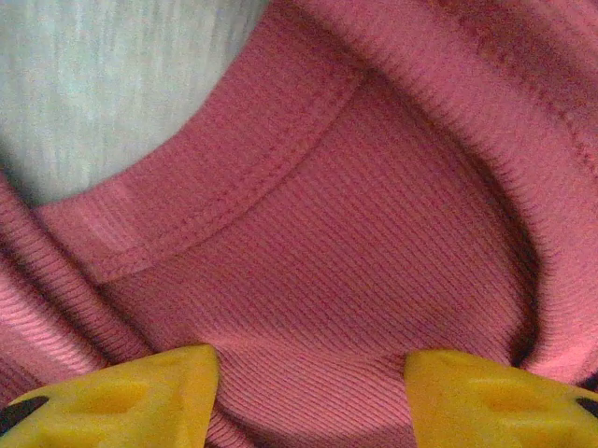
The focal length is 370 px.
<question>In this picture, how far from the camera is the spot at pixel (x=399, y=171) (cm)? Answer in JSON.</question>
<answer>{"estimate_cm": 7.1}</answer>
<question>How much distance separates the camera from the spot at pixel (x=426, y=371) (cm)? Answer in JSON.</question>
<answer>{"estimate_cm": 7.8}</answer>
<question>Compute the depth of the spot at pixel (x=337, y=409) in camera coordinates. Answer in cm. Answer in JSON.</question>
<answer>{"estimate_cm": 9.4}</answer>
<question>How far would I have to move to get from the spot at pixel (x=18, y=119) to the spot at pixel (x=261, y=124) in a straight line (cm)? Answer in JSON.</question>
<answer>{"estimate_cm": 4.5}</answer>
<question>How far away from the viewer does the spot at pixel (x=18, y=119) sit (cm)? Answer in JSON.</question>
<answer>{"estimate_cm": 6.7}</answer>
<question>Find the real distance, not the image one, between the spot at pixel (x=426, y=371) and the spot at pixel (x=399, y=171). Answer in cm. Answer in JSON.</question>
<answer>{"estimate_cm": 4.3}</answer>
